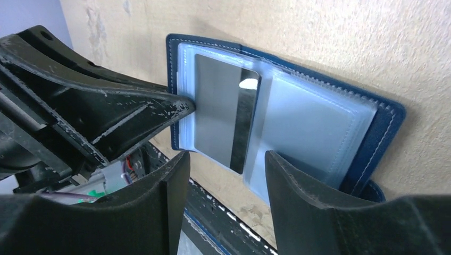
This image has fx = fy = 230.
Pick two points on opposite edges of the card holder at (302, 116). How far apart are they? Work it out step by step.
Physical size ≈ 14.7 cm
Opposite edges: (169, 91), (374, 168)
Size in pixels = sqrt((374 - 169)^2 + (168 - 91)^2) = 219 px
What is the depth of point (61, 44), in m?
0.169
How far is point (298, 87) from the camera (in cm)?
12.3
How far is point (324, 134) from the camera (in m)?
0.121
